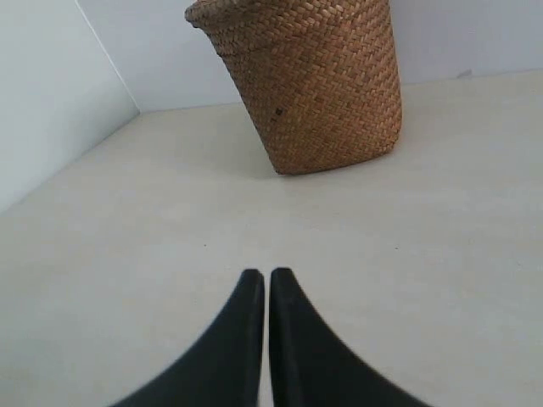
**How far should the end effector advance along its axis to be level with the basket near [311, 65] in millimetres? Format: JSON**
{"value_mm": 375}

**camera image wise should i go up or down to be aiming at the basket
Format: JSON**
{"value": "up"}

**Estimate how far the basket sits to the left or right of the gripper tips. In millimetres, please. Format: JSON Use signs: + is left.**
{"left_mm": -51}

